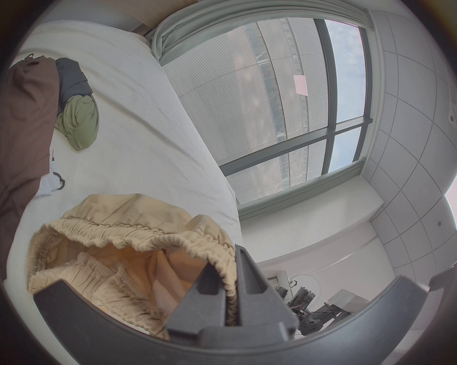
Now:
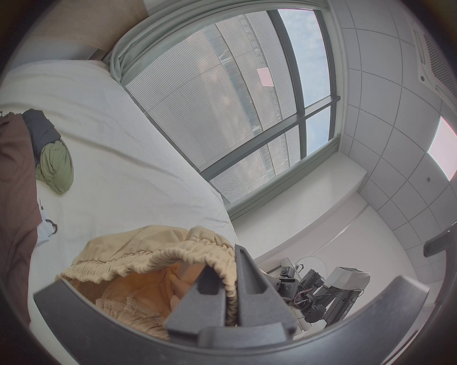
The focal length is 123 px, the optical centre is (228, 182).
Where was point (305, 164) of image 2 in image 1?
[324, 181]
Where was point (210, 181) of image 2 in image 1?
[226, 177]
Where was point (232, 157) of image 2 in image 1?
[252, 158]
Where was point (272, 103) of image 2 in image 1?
[302, 113]
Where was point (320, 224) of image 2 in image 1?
[324, 244]
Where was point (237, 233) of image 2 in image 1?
[242, 235]
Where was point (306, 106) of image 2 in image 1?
[338, 122]
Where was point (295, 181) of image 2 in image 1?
[309, 195]
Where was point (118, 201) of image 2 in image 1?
[137, 173]
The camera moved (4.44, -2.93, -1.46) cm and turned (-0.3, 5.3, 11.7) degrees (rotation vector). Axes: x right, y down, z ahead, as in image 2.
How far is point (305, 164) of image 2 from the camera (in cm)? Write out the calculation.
In image 1: (324, 181)
Lens distortion: too large to triangulate
Depth ≈ 191.9 cm
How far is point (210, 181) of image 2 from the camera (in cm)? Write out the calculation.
In image 1: (226, 177)
Lens distortion: small
With the camera's turn undone = (226, 177) rotated by (0.3, -5.3, -11.7) degrees = (214, 178)
Disparity in x = 214 − 210 = 4 px, too small to triangulate
Depth ≈ 160.2 cm
